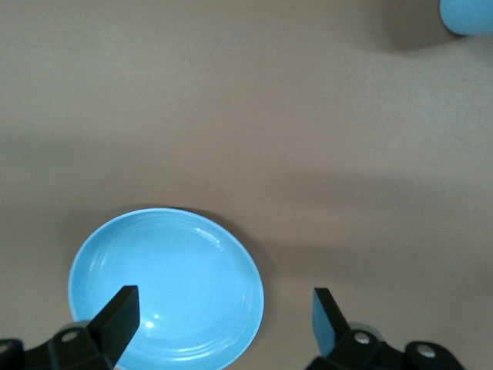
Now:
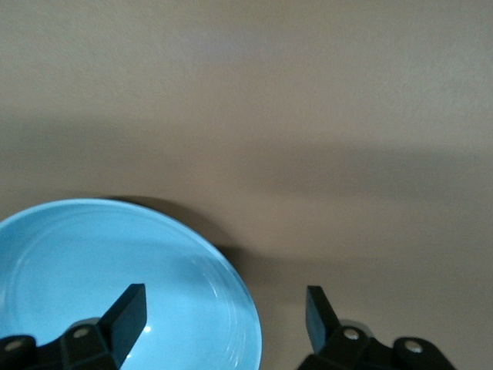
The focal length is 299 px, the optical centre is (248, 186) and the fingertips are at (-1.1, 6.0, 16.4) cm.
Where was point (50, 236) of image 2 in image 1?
[126, 235]
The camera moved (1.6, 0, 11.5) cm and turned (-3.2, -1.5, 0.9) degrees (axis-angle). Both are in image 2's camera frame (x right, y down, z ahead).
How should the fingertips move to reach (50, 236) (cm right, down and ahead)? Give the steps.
Match in image 1: (126, 235)
Lens distortion: small
Corrected for the turn = (126, 235) rotated by (3.2, 1.5, -0.9) degrees = (137, 219)
Shift in x = 137 − 50 = 87 px
Pixels from centre = 137 − 248 = -111 px
Depth = (focal length × move right − pixels from centre × move ahead) / shift = (299 × 1.6 − (-111) × 11.5) / 87 = (478.4 − (-1276.5)) / 87 = 1754.9 / 87 = 20.2 cm
Right of the camera = (x − centre x) × depth / focal length = (50 − 248) × 20.2 / 299 = -13.4 cm
Down from the camera = (y − centre y) × depth / focal length = (236 − 186) × 20.2 / 299 = 3.4 cm
Offset = (right, down, depth) − fingertips = (-13.4, 3.4, 20.2) − (-1.1, 6.0, 16.4) = (-12.3, -2.6, 3.8) cm
If I closed now, would that point be between the fingertips? no
